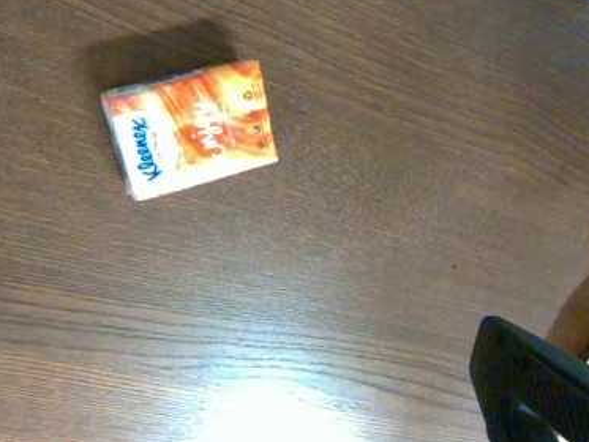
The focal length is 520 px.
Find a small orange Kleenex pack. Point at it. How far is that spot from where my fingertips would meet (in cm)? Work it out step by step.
Where the fingertips would meet: pixel (218, 348), depth: about 9.5 cm
Small orange Kleenex pack: pixel (188, 119), depth: about 24.0 cm
Forward = object depth - fingertip depth = 24.0 - 9.5 = 14.5 cm
Right of the fingertips: about -1.5 cm
Down from the fingertips: about -5.6 cm
Distance = sqrt(forward^2 + right^2 + down^2) = sqrt(14.5^2 + (-1.5)^2 + (-5.6)^2) = 15.6 cm
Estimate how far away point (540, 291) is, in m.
0.354
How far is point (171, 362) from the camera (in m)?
0.289
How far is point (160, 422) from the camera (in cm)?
29.3
